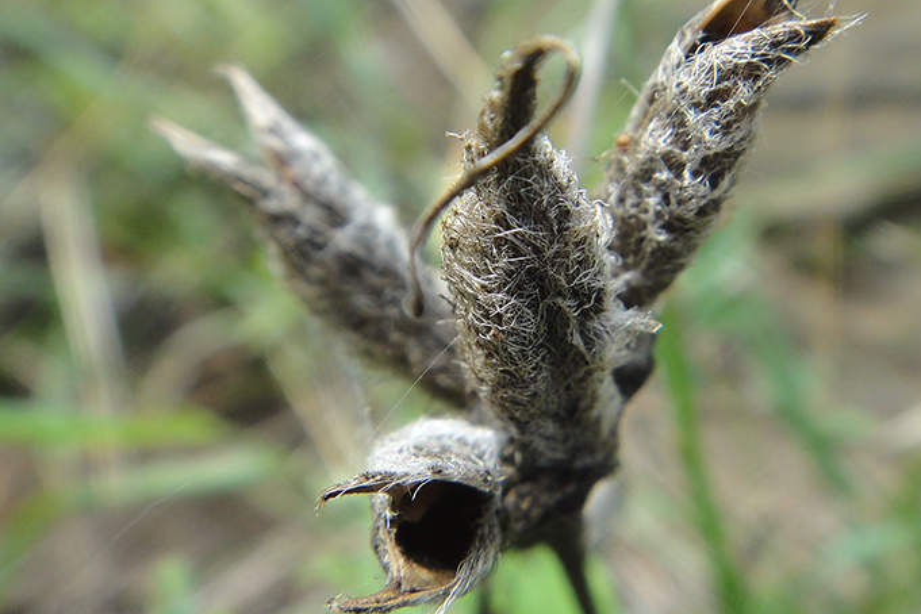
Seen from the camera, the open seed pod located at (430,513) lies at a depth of 38 mm.
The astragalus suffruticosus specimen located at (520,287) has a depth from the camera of 36 mm.
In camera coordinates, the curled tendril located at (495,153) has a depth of 32 mm.
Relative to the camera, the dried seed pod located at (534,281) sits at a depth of 36 mm.
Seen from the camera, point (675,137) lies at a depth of 38 mm.
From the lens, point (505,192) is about 34 mm away.
